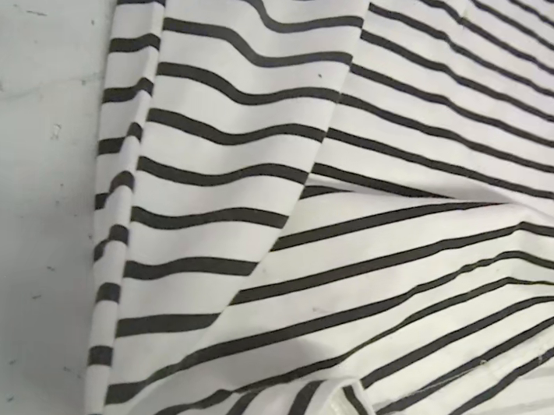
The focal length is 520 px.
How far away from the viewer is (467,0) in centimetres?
33.3

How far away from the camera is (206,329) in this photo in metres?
0.20

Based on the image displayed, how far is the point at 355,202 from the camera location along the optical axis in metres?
0.25

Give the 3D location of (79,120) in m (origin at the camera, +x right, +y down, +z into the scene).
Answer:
(-0.068, -0.027, 0.210)

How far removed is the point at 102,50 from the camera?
22.1cm

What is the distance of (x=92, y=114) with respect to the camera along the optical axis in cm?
21.3

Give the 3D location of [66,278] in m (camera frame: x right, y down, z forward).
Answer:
(-0.069, 0.024, 0.195)

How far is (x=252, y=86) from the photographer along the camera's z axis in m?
0.24

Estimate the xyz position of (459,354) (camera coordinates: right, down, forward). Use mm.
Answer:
(100, 75, 268)

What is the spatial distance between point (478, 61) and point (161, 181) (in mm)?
218

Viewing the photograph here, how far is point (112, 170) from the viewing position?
0.675ft

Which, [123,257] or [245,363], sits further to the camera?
[245,363]

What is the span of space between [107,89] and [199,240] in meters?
0.06

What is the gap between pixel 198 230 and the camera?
20.7 centimetres

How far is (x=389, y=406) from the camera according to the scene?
239mm

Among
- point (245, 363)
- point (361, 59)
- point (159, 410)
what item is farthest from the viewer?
point (361, 59)

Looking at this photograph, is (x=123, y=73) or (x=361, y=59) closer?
(x=123, y=73)

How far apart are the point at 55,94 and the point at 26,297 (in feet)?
0.22

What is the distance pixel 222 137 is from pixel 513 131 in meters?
0.20

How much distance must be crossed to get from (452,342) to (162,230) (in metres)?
0.16

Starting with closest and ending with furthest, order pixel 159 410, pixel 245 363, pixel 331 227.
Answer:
pixel 159 410 → pixel 245 363 → pixel 331 227

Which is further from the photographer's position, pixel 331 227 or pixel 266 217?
pixel 331 227

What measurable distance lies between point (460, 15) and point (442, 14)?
0.054 ft
